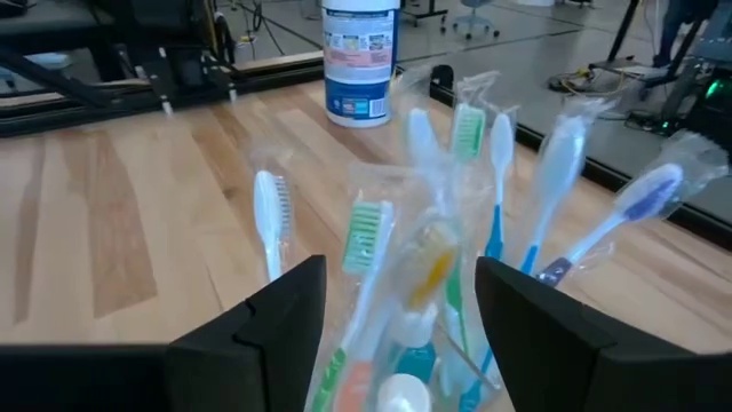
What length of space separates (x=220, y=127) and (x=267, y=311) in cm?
54.9

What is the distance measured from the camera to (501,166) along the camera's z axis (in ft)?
0.71

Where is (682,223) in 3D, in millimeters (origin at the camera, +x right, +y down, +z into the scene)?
(343, 17, 400)

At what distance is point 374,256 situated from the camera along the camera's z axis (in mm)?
148

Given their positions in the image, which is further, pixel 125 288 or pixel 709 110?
pixel 709 110

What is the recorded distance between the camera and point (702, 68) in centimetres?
242.0

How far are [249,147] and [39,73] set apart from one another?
0.30m

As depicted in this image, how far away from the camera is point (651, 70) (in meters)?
3.20

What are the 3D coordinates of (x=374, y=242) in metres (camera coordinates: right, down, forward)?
(0.004, 0.014, 0.147)

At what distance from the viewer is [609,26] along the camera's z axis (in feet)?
15.98

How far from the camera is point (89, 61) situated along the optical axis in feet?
2.87

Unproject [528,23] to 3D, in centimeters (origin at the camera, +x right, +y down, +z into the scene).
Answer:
(221.1, -249.1, 500.0)

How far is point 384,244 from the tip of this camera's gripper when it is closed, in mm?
39

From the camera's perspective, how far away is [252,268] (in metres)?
0.34

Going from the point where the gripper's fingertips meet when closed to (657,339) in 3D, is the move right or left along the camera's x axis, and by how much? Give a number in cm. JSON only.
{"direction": "right", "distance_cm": 3.8}

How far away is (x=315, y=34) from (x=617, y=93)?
9.753 ft

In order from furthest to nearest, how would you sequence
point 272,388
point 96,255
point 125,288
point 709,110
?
point 709,110, point 96,255, point 125,288, point 272,388

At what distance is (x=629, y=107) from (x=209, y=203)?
3470 millimetres

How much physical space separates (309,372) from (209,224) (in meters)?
0.33

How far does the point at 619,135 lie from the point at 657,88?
1101mm

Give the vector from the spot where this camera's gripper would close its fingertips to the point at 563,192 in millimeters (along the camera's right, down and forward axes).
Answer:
(69, -24, 40)

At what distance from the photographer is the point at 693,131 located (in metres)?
2.41

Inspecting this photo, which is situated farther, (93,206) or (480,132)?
(93,206)

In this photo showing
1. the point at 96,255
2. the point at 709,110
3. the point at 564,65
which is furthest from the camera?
the point at 564,65

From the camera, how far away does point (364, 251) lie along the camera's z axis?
14.9 centimetres

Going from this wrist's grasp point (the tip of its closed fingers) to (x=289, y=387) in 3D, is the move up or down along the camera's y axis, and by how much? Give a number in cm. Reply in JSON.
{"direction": "down", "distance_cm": 1.7}

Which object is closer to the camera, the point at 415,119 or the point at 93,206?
the point at 415,119
